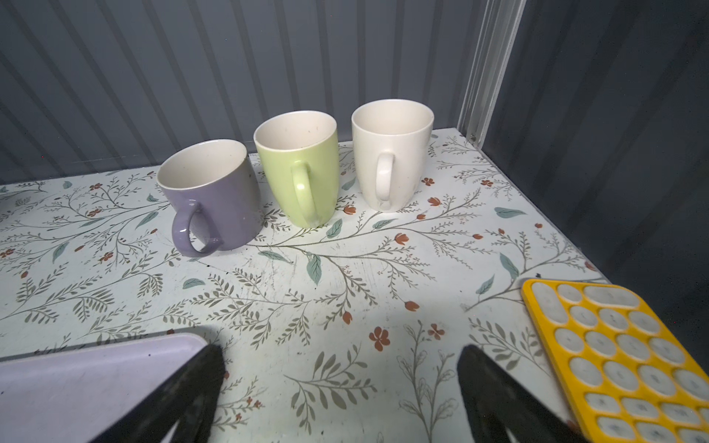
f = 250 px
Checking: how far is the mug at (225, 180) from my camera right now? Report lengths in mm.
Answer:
230 mm from the camera.
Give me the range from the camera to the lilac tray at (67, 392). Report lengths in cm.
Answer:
The depth is 18.7 cm.
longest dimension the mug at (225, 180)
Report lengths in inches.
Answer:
Best guess, 4.6 in.
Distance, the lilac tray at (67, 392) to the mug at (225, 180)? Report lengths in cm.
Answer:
It's about 19.0 cm.
